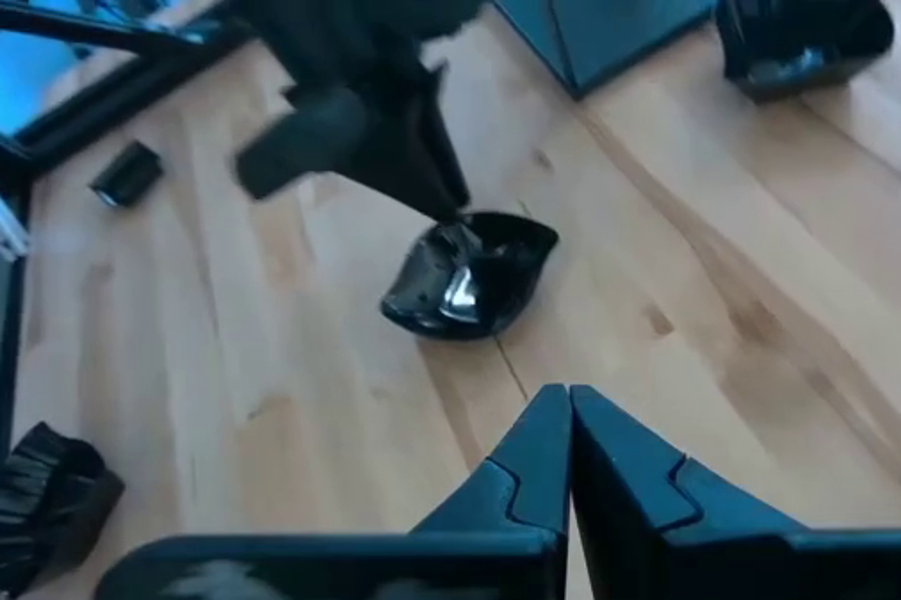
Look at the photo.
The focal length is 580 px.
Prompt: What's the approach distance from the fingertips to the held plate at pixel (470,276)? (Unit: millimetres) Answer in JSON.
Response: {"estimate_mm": 204}

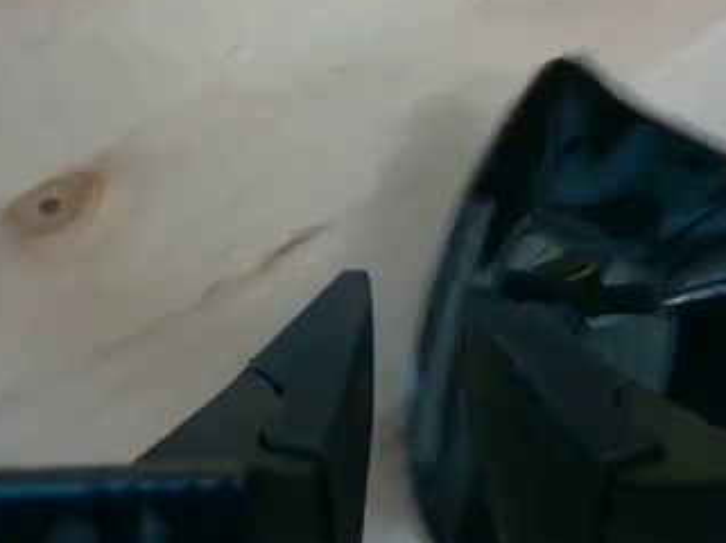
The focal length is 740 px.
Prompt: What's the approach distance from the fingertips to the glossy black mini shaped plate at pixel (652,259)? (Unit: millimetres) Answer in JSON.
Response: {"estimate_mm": 20}

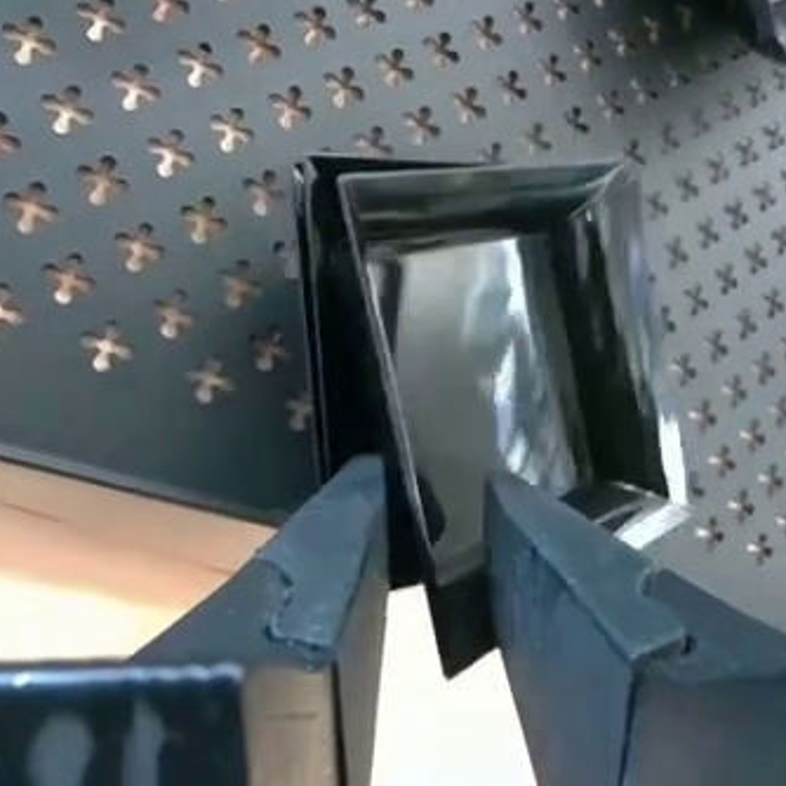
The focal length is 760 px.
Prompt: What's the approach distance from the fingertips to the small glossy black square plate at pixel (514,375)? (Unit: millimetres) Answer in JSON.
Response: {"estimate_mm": 22}

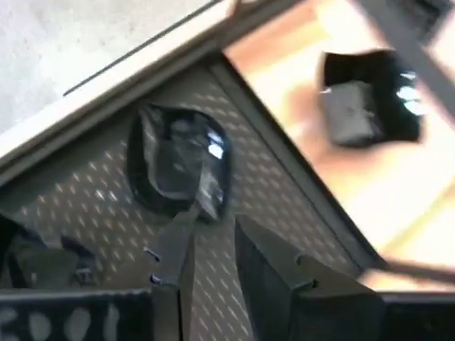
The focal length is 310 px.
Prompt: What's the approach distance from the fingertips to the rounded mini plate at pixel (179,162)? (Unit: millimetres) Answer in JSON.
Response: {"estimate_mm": 133}

